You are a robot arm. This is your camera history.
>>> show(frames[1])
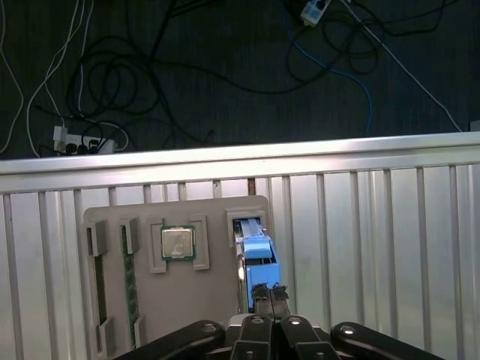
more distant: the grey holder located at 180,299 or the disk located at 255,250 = The grey holder.
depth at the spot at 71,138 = 112.5 cm.
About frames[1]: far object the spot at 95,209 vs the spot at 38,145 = The spot at 38,145.
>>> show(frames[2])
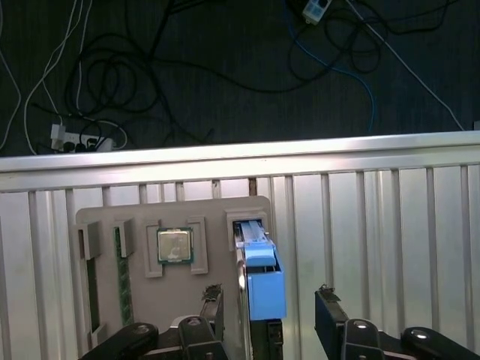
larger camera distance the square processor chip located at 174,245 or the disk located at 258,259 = The square processor chip.
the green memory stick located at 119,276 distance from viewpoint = 29.0 cm.
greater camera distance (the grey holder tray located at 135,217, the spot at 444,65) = The spot at 444,65.
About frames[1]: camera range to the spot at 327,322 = 34.6 cm.
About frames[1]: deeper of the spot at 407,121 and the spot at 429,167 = The spot at 407,121.
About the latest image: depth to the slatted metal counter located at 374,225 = 32.9 cm.
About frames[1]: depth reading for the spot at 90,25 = 114.5 cm.
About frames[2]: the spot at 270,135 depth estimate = 115.3 cm.
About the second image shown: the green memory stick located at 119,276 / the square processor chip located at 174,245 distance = 6.1 cm.
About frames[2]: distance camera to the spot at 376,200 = 32.8 cm.
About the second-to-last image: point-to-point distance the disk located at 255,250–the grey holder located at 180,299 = 19.1 cm.
